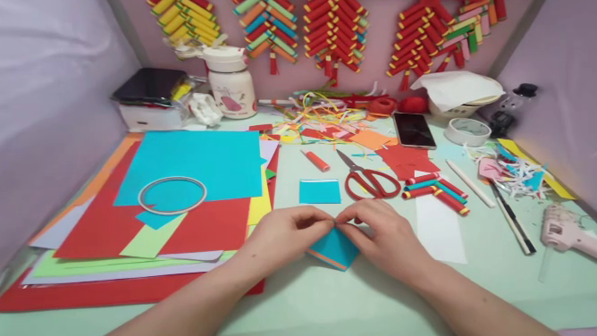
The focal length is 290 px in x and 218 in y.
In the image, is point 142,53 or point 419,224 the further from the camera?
point 142,53

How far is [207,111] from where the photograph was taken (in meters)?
0.598

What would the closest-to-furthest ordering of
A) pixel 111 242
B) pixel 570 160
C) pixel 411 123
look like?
pixel 111 242 → pixel 570 160 → pixel 411 123

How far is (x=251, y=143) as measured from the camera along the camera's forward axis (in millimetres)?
541

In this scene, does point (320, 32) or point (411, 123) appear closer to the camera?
point (320, 32)

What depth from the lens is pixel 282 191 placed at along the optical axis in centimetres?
45.4

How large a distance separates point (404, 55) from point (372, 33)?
87 mm

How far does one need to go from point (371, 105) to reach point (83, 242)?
0.580m

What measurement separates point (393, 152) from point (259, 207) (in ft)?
0.937

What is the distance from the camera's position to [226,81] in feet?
1.863

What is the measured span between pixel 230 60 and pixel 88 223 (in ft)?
1.302

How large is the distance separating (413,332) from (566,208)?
348mm

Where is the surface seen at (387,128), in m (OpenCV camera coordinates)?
(0.193, -0.114, 0.600)

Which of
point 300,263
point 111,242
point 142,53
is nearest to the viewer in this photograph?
point 300,263

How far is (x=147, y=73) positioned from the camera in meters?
0.637

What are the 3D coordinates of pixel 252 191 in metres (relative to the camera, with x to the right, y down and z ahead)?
(-0.067, 0.048, 0.446)

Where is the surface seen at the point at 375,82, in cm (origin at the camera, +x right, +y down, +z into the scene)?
(17.7, -26.1, 63.5)

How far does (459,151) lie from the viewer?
53.9 centimetres

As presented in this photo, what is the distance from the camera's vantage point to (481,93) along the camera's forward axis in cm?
57.0

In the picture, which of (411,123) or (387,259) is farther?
(411,123)

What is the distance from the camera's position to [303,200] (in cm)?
43.7

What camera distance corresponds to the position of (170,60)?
0.623 meters

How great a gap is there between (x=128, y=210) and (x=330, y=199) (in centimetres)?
27.8
